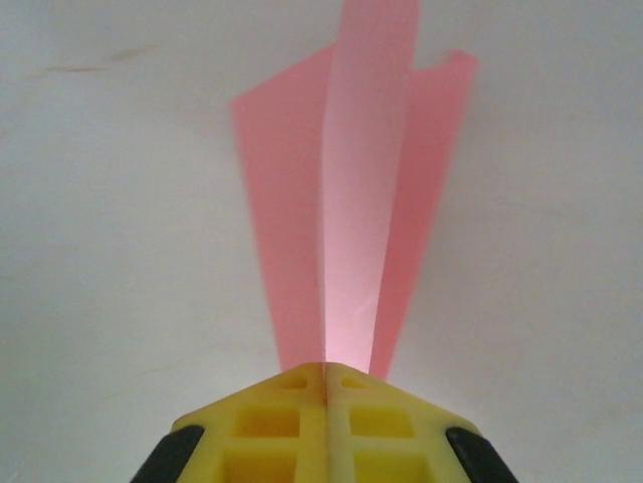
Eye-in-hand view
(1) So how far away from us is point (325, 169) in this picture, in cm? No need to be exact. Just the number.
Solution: 18
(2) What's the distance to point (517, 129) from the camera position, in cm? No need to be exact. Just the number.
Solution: 16
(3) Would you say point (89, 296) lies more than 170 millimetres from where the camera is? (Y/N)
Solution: Y.
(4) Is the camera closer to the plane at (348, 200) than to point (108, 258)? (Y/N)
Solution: Y.
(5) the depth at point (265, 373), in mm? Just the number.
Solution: 205
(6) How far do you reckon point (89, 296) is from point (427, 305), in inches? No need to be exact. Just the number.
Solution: 7
